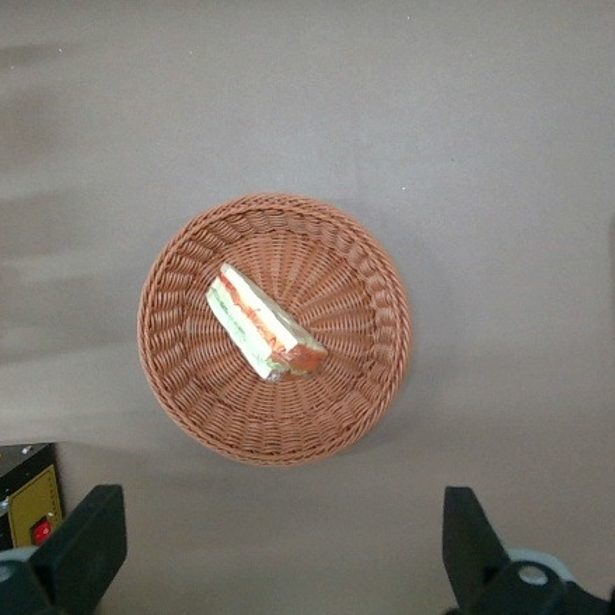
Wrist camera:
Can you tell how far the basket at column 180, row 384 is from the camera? roughly 612 millimetres
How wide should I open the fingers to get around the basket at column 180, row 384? roughly 292 millimetres
